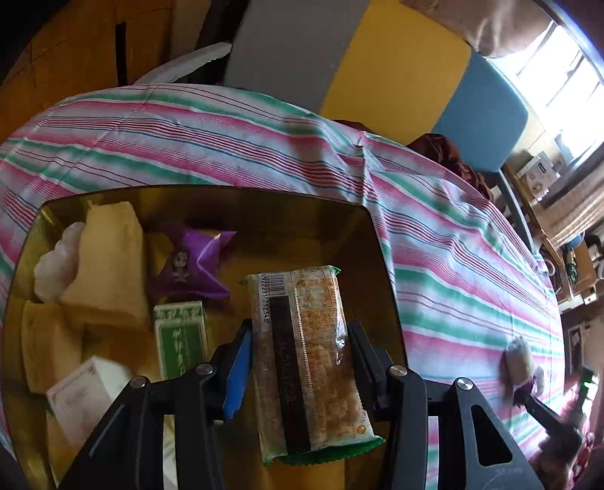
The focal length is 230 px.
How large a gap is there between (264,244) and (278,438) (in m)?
0.142

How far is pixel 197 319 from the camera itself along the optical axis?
0.399 feet

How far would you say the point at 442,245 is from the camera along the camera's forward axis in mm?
248

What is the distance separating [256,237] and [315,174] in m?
0.101

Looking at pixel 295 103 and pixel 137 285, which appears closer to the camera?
pixel 137 285

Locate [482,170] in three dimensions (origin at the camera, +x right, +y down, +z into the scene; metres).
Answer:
(0.726, -0.373, 0.659)

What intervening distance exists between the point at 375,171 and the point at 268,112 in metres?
0.164

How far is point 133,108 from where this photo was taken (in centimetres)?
22.2

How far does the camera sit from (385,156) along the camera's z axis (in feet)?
1.151

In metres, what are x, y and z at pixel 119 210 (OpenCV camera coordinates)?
(-0.116, -0.034, 0.114)

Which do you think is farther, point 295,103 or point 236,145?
point 295,103

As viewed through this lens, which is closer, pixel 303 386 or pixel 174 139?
pixel 303 386

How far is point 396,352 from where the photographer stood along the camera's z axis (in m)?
0.124

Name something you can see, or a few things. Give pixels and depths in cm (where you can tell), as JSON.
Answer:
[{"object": "green-and-white box", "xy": [181, 339], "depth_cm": 11.3}, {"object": "gold tray", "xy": [264, 204], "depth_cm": 15.5}, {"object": "purple pouch", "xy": [193, 264], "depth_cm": 13.0}, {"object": "long cracker packet", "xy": [306, 362], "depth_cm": 9.7}, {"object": "white box", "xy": [83, 396]}]

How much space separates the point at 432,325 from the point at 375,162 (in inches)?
8.64

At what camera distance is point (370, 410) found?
6.8cm

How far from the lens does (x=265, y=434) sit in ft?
0.262

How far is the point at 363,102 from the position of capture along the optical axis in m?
0.605
